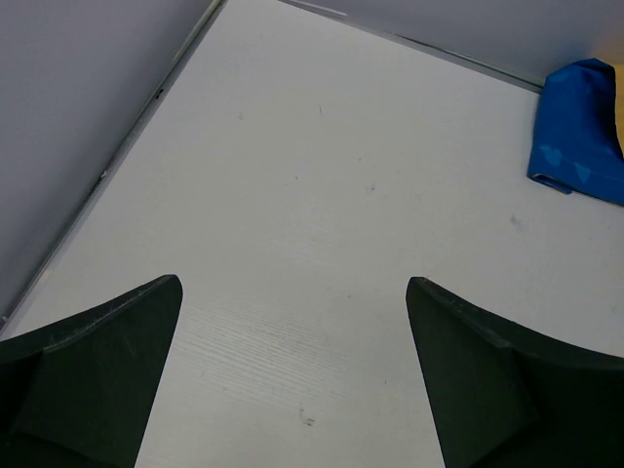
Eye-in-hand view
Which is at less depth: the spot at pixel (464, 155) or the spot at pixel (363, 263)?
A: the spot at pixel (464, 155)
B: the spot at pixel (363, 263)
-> B: the spot at pixel (363, 263)
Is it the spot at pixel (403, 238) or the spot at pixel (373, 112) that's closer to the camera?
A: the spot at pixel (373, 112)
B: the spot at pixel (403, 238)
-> B: the spot at pixel (403, 238)
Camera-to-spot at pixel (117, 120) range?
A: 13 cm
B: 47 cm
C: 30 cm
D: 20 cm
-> B: 47 cm
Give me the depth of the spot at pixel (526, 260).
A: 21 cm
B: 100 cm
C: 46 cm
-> C: 46 cm
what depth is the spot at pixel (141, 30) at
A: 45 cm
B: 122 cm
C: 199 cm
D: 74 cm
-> A: 45 cm
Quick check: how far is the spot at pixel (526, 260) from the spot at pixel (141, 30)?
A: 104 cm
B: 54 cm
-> B: 54 cm
